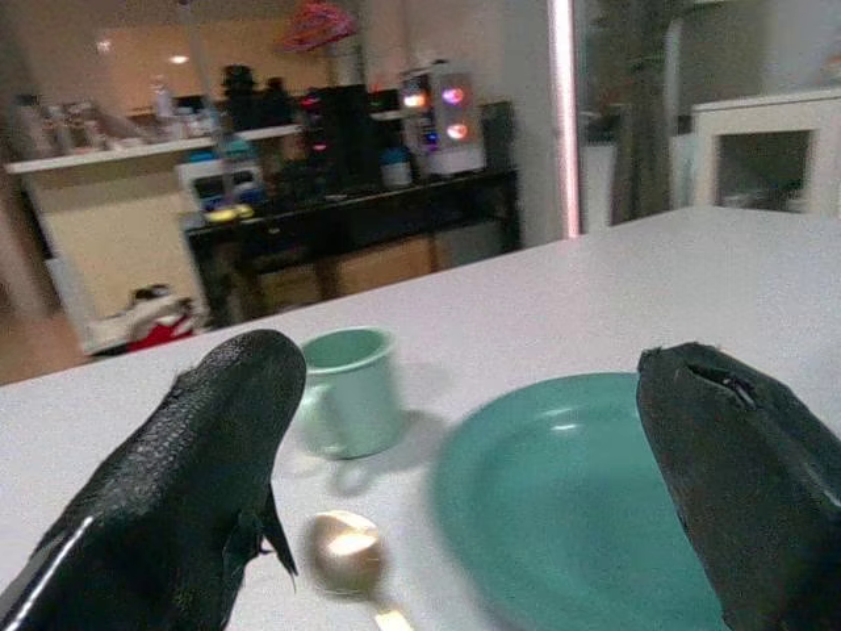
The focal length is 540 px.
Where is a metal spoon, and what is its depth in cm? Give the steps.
Pixel: (346, 552)
Endpoints: (322, 587), (384, 565)
Apparent span = √((384 - 322)² + (587 - 565)²) = 66 px
True span ≈ 3.3 cm
Distance = focal length × true span / apparent span = 540 × 3.3 / 66 = 27.0 cm
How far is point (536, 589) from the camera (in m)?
0.240
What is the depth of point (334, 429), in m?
0.373
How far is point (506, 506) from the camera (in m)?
0.302
